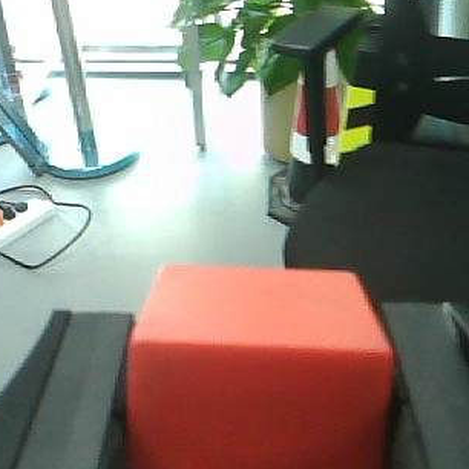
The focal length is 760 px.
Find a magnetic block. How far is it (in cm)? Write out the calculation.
Position in the image: (259, 376)
Edge pixels: (127, 404), (388, 404)
Span in the image = 388 − 127 = 261 px
Real span ≈ 3.1 cm
Depth = focal length × real span / span in the image = 760 × 3.1 / 261 = 9.0 cm
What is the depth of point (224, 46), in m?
2.14
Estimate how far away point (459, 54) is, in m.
1.30
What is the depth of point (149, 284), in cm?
173.0
